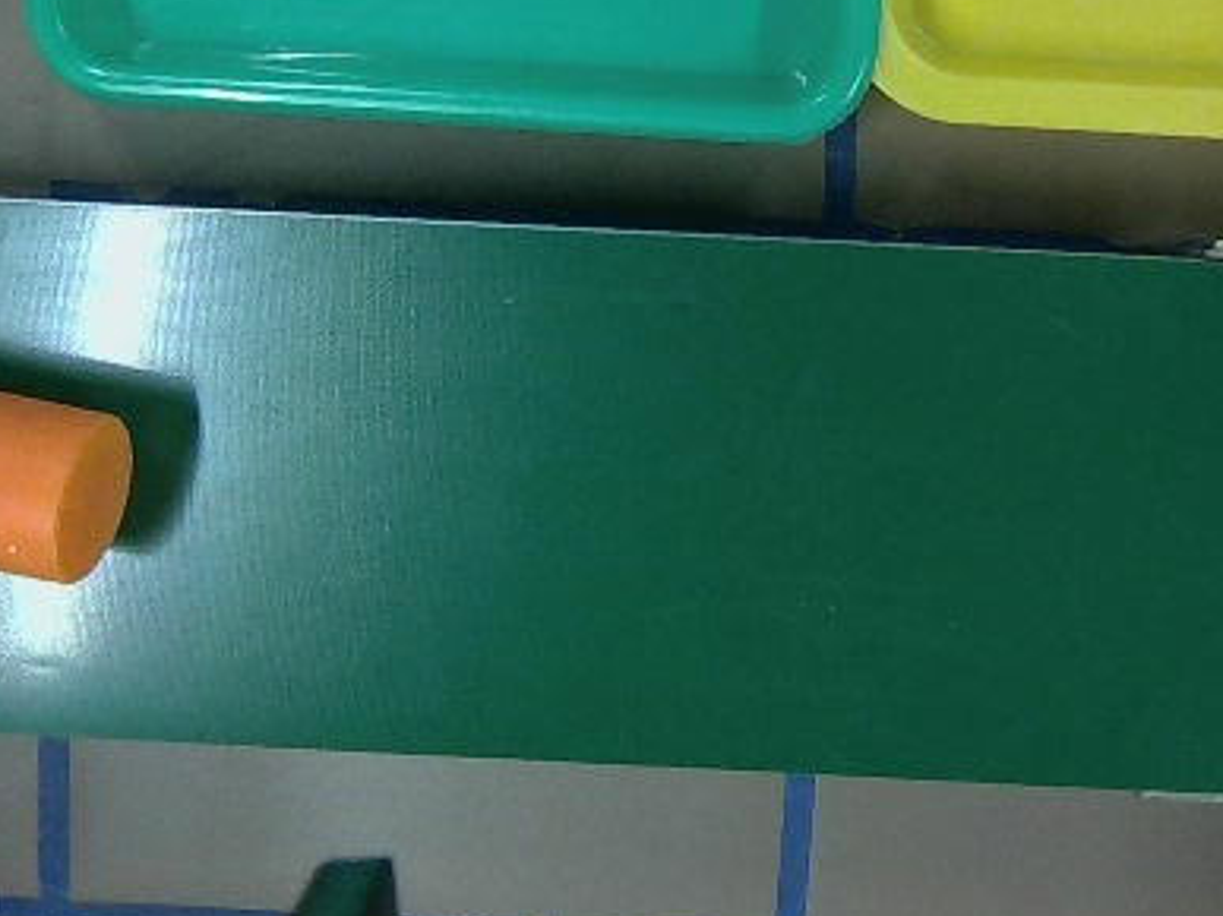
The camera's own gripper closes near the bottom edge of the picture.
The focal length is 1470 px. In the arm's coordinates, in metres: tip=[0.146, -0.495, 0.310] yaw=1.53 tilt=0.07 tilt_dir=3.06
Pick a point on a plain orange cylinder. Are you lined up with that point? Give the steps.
Plain orange cylinder: pixel (7, 481)
Going straight down, the gripper lands at: (771, 525)
Error right in the picture ≈ -0.196 m
Error up in the picture ≈ 0.020 m
Picture right, in the arm's axes = (cos(yaw), sin(yaw)) = (cos(1.53), sin(1.53)) = (0.041, 0.999)
Picture up, in the arm's axes = (-sin(yaw), cos(yaw)) = (-0.999, 0.041)
Move = error right × picture right + error up × picture up = -0.196 × (0.041, 0.999) + 0.020 × (-0.999, 0.041) = (-0.028, -0.195) m
Goal = tip + move = (0.146, -0.495) + (-0.028, -0.195) = (0.118, -0.690) m
Distance to move = √((-0.028)² + (-0.195)²) = 0.197 m
Lined up (within 0.02 m)? 0.197 ≥ 0.02, so no
